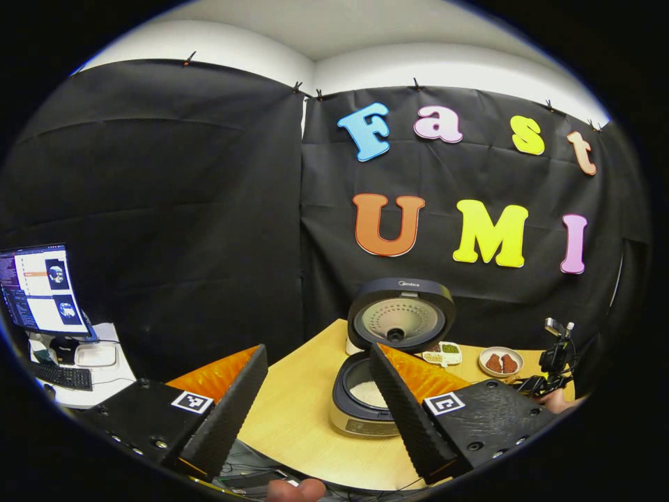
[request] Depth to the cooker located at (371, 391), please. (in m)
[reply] about 0.418m
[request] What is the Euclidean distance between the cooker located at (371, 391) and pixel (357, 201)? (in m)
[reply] about 0.819m
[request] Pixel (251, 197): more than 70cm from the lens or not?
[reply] yes
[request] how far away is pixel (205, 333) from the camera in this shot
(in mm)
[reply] about 744mm
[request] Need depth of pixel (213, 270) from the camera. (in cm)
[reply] about 75.9cm
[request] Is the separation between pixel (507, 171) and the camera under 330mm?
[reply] no
